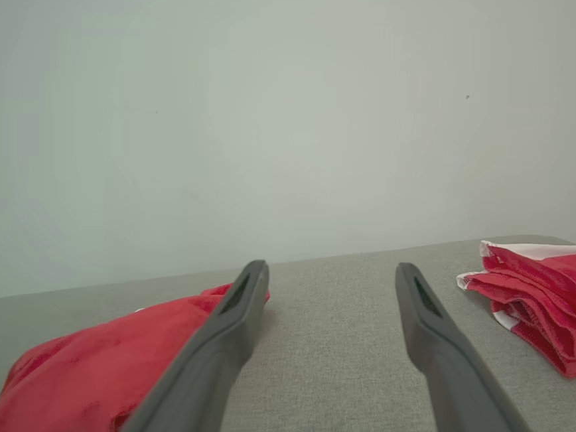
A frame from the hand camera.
Ranking pixel (146, 175) and pixel (515, 373) by distance from the camera, which comes out farther?
=> Pixel (146, 175) is more distant.
Say which is nearer to the lens: pixel (350, 4) or pixel (279, 322).
=> Looks like pixel (279, 322).
distance camera pixel (452, 299)
Measure in centimeters.
=> Its depth is about 31.8 centimeters.
Find the depth of pixel (240, 62). Measure in centimeters.
=> I'd say 59.2 centimeters.
How far away from the viewer does pixel (529, 22) sit in centimeters?
=> About 50.4 centimeters from the camera.
Let me check the distance from pixel (452, 299) to pixel (529, 22). Measure in centimeters.
=> They're about 52.3 centimeters apart.
I want to know how far pixel (279, 322) is from pixel (240, 62). Measure in centimeters.
=> Estimated: 46.3 centimeters.
